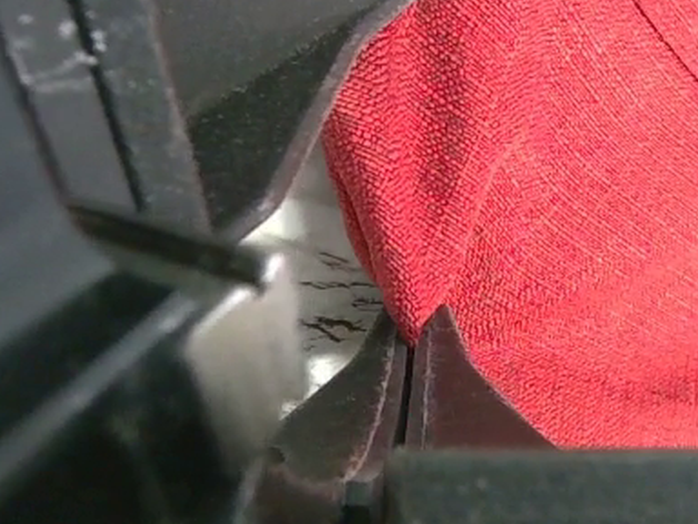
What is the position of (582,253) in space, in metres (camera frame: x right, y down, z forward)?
(0.052, -0.002, 0.153)

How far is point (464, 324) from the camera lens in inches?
5.85

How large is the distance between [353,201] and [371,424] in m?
0.051

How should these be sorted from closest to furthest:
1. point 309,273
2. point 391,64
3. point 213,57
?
point 213,57 < point 391,64 < point 309,273

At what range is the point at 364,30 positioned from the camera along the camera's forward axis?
0.091 meters

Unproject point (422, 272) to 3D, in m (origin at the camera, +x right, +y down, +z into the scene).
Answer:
(0.014, 0.002, 0.131)

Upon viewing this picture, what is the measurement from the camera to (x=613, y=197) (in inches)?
5.94

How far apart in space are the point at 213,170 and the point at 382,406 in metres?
0.043

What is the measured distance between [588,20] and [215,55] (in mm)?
93

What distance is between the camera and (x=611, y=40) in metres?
0.138

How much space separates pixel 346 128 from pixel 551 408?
0.289ft

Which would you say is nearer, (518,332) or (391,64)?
(391,64)

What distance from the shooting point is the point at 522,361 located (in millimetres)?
160

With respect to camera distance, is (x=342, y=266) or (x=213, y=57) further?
(x=342, y=266)

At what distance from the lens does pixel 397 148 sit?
126 millimetres

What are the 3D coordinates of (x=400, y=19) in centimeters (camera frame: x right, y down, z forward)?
(0.9, -4.2, 12.1)

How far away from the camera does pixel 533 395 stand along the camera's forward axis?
16.4cm

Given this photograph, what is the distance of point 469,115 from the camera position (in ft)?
0.424

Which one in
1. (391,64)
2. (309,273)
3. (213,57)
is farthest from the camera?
(309,273)

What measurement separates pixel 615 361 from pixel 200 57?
13.7 centimetres

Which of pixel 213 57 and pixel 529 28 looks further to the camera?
pixel 529 28

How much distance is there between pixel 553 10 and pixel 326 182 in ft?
0.179

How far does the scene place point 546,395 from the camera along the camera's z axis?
166 millimetres
